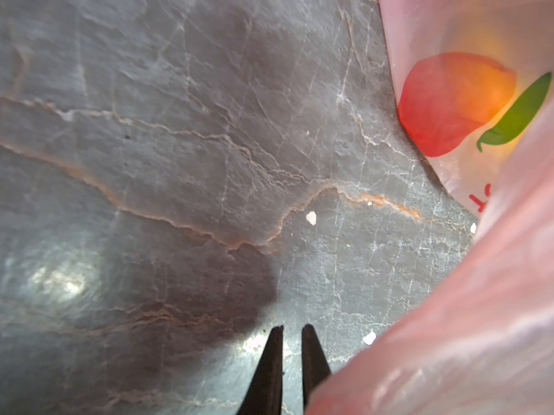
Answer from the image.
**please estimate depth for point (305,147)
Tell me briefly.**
It's 0.111 meters away.

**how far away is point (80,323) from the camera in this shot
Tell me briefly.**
Depth: 0.084 meters.

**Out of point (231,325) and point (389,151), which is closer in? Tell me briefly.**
Point (231,325) sits closer.

